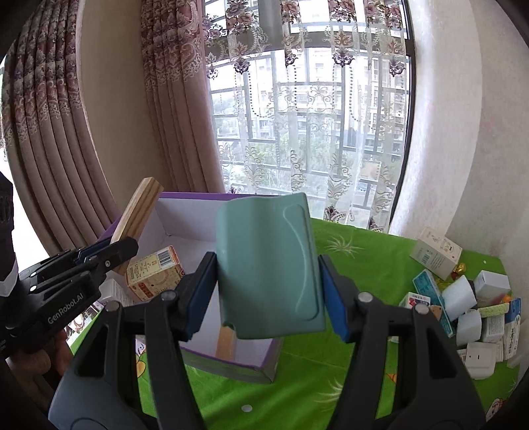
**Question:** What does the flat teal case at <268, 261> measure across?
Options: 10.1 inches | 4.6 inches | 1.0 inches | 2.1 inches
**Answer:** 2.1 inches

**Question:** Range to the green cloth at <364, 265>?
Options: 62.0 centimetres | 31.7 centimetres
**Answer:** 31.7 centimetres

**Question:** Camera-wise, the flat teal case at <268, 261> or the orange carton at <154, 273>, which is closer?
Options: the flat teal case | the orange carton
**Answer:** the flat teal case

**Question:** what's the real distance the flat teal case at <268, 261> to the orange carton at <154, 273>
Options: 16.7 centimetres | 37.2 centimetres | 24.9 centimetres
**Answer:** 24.9 centimetres

